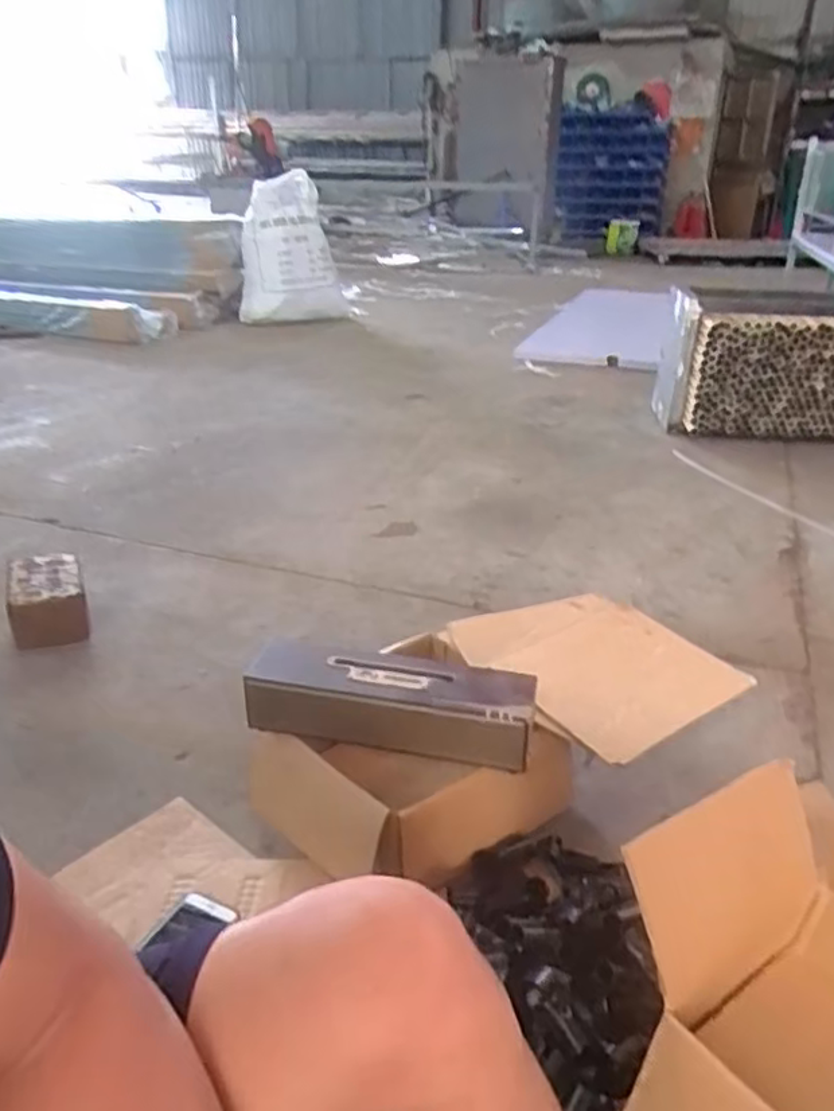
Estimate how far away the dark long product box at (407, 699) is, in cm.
106.4
